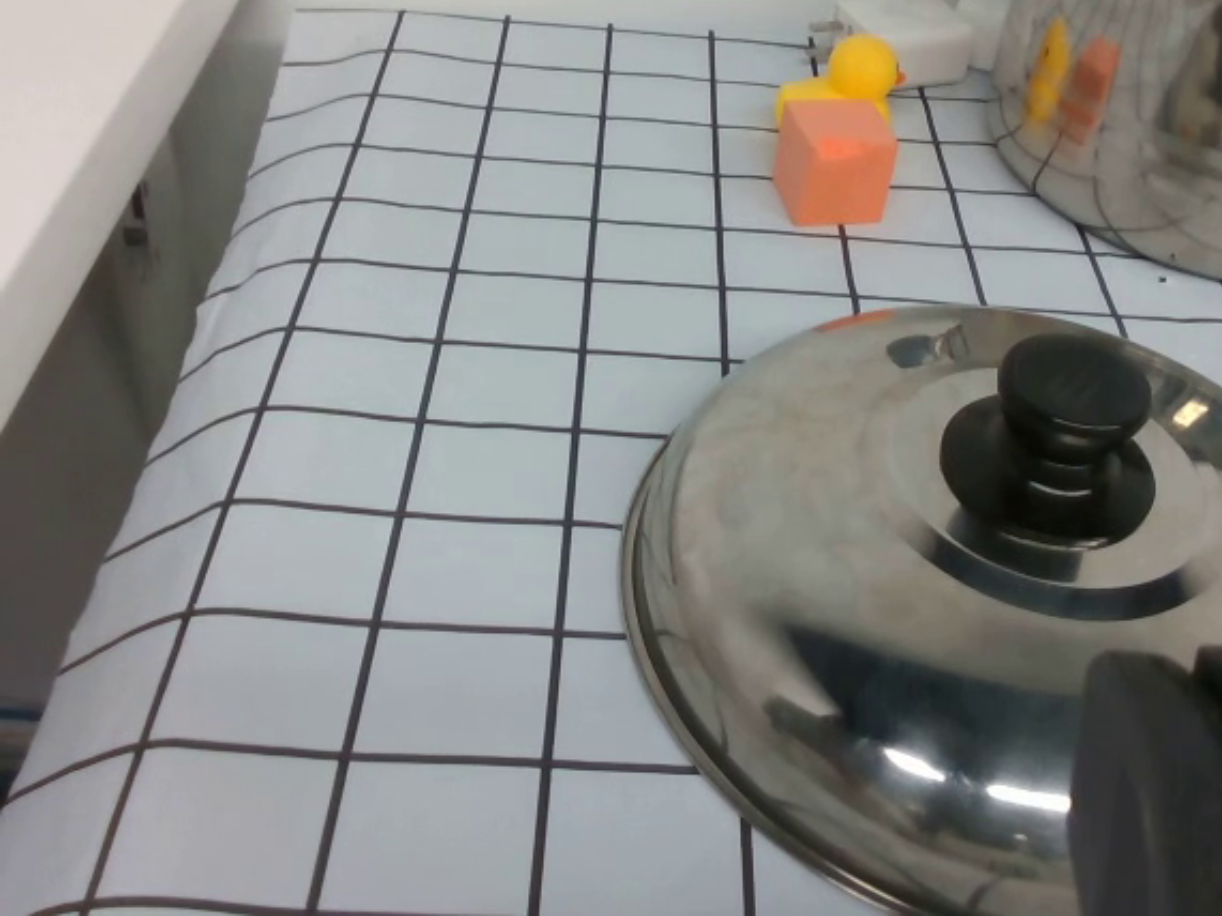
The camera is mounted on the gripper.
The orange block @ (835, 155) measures 1.9 in across.
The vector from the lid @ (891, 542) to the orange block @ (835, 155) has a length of 8.4 in.
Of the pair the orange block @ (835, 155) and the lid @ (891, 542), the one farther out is the orange block.
